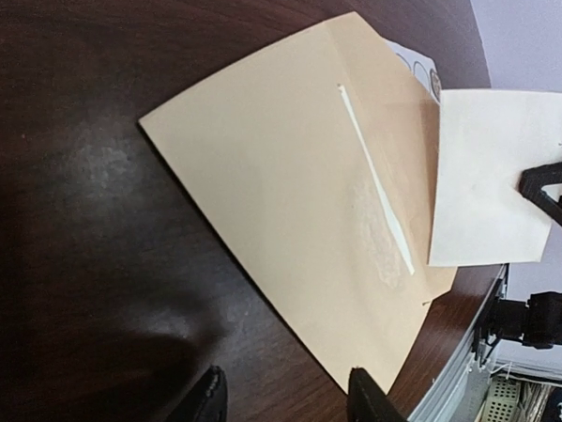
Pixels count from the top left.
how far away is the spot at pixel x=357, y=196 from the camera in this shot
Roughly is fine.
Approximately 6 in.
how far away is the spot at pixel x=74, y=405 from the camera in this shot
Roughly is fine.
Approximately 3 in.
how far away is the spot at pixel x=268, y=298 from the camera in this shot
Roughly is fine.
Approximately 5 in.
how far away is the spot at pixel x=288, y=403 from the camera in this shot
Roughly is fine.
Approximately 5 in.
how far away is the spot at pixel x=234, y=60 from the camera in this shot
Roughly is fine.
Approximately 4 in.
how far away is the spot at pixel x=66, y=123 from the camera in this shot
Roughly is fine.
Approximately 3 in.
